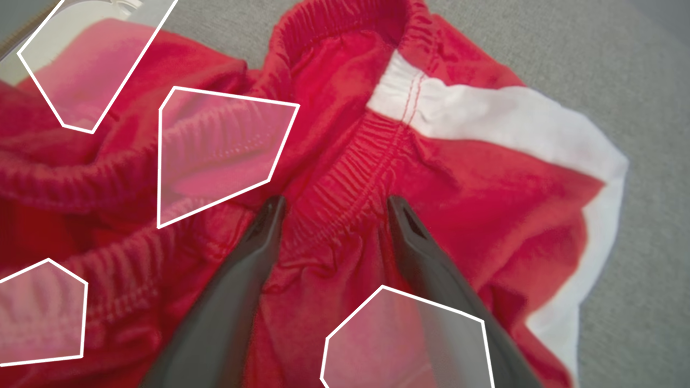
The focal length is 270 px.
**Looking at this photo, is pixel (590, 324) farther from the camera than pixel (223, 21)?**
no

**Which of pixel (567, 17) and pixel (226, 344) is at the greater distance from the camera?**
pixel (567, 17)

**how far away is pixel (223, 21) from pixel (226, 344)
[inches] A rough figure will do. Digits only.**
6

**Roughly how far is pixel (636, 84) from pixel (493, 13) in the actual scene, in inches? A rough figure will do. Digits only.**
3

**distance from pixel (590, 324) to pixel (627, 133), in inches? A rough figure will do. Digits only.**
3

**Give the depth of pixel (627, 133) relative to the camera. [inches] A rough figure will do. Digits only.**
4

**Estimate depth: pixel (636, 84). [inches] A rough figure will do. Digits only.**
5

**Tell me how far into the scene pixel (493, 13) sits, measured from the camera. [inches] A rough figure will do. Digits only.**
5

